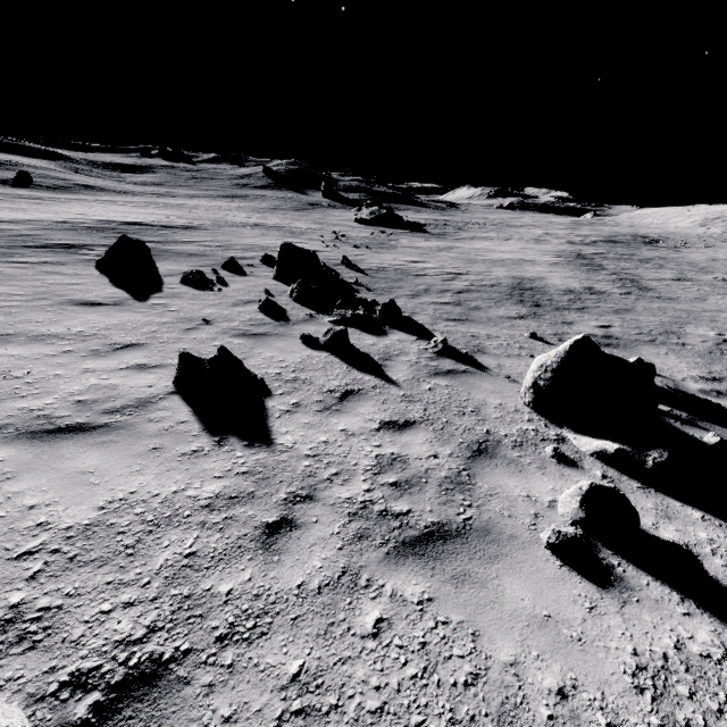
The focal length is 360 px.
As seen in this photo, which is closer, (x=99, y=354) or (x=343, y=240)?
(x=99, y=354)

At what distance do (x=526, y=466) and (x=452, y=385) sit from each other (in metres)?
2.19

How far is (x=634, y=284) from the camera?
19.0 meters

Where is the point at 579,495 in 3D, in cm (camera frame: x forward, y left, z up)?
(358, -213, -130)

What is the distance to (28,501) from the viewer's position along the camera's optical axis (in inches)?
121

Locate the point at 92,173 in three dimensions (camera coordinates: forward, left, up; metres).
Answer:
(69.12, 51.52, 36.18)

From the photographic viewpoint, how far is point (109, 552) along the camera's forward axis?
271 cm

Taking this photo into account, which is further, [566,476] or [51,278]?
[51,278]

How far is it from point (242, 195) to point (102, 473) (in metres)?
70.0

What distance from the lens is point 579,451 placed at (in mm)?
4941

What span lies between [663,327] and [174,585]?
1490cm

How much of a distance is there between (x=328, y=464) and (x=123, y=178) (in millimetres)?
89779

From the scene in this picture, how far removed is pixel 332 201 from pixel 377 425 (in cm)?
7007

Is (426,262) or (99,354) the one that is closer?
(99,354)

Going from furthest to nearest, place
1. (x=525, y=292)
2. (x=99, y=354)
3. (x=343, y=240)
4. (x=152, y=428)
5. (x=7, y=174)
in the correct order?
(x=7, y=174) → (x=343, y=240) → (x=525, y=292) → (x=99, y=354) → (x=152, y=428)

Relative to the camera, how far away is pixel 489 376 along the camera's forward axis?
7.00 metres

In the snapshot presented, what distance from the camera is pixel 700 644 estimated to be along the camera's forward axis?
2609mm

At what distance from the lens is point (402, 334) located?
887cm

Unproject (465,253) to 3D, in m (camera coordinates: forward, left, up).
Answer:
(24.75, -6.92, 7.46)

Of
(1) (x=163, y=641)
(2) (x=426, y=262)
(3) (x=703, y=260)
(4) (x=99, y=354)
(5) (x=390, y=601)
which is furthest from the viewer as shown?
(3) (x=703, y=260)

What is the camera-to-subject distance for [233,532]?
3.03m

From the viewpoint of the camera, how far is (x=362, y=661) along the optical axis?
224 centimetres

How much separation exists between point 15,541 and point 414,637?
2.99 m
